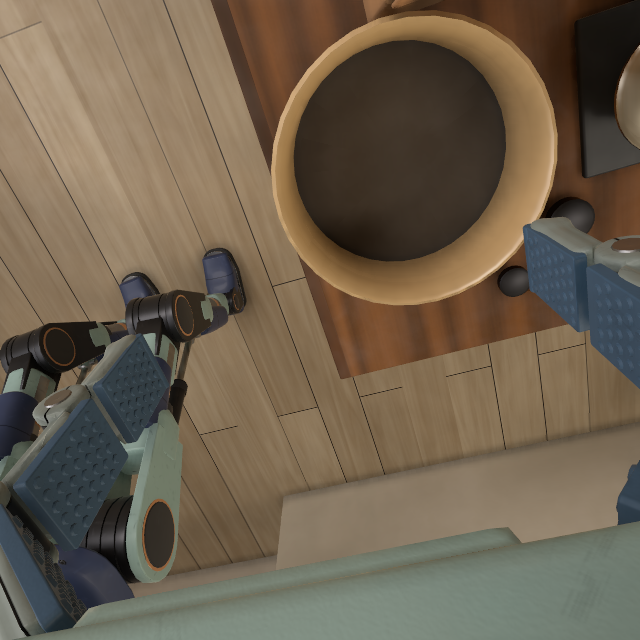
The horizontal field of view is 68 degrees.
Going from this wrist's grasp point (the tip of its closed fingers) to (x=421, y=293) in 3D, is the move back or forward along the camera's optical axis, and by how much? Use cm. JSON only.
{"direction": "forward", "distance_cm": 18.7}

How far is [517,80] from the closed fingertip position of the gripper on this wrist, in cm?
22.8

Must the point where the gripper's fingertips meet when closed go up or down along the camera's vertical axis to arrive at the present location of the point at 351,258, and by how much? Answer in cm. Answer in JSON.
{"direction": "up", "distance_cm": 4.9}

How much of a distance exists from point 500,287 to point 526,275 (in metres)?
0.027

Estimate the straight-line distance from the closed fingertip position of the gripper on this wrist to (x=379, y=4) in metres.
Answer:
0.232

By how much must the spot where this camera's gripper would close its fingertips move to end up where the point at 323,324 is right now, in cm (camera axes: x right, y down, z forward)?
(0.0, 0.8, 34.3)

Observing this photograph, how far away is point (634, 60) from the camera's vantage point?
34.6 centimetres

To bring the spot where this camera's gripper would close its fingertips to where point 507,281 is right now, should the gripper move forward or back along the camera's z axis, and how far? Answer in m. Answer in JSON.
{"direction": "forward", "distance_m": 0.307}

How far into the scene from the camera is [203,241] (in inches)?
50.53

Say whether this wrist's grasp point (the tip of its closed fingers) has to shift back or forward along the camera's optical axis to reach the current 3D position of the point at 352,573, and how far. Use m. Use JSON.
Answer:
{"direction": "back", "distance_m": 0.119}

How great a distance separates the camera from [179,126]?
3.776ft

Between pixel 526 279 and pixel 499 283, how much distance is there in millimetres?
26

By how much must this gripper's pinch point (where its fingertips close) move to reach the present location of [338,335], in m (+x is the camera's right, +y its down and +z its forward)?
(0.017, 0.020, 0.349)

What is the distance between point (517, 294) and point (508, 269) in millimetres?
29

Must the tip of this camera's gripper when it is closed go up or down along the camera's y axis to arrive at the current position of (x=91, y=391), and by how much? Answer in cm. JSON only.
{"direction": "down", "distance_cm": 2.6}

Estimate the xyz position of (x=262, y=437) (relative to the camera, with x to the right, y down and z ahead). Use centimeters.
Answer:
(-19.5, 39.9, 159.5)

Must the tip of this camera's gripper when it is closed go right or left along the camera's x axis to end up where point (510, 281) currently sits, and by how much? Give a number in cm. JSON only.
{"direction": "right", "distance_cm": 18.9}

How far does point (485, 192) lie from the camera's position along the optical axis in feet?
1.266

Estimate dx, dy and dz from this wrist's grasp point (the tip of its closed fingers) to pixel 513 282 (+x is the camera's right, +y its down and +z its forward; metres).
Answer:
(0.193, -0.035, 0.307)

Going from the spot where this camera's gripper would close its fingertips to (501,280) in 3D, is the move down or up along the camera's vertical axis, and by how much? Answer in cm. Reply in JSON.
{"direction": "up", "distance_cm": 3.7}
